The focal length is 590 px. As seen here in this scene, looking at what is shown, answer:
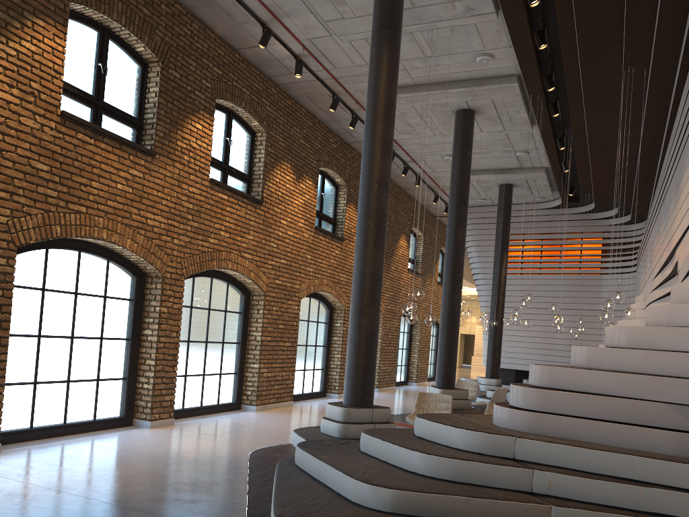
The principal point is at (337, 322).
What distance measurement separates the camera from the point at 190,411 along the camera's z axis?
9.87m

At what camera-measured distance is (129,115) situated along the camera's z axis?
8.16 meters

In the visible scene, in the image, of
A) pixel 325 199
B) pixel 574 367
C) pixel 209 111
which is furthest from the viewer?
pixel 325 199

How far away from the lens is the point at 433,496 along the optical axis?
396 cm

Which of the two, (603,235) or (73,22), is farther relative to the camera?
(603,235)

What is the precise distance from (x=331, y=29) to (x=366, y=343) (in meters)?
5.06

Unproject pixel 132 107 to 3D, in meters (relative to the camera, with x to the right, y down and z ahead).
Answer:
(-2.85, -2.98, 8.22)

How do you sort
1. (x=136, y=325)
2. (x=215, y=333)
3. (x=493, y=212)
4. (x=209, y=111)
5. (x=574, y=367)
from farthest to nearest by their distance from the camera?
(x=493, y=212), (x=215, y=333), (x=209, y=111), (x=136, y=325), (x=574, y=367)

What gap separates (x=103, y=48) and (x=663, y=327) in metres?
7.28

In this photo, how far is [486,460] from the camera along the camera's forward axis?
4.28m

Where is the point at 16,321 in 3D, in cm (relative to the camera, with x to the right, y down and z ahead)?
(-374, -1, 691)

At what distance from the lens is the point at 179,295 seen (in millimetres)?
8947

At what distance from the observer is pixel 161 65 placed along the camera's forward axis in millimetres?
8287

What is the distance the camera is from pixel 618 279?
17.1 meters

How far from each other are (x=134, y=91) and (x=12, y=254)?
3.16 metres

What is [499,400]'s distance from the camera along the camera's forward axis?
11.8 m

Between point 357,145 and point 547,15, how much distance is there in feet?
22.0

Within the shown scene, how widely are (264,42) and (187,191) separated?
251 centimetres

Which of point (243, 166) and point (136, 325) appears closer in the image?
point (136, 325)

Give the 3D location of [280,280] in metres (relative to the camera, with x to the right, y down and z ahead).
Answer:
(-1.12, -0.83, 11.69)

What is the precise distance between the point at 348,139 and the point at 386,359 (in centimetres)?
670

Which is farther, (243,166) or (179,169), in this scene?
(243,166)

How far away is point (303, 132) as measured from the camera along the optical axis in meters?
12.2
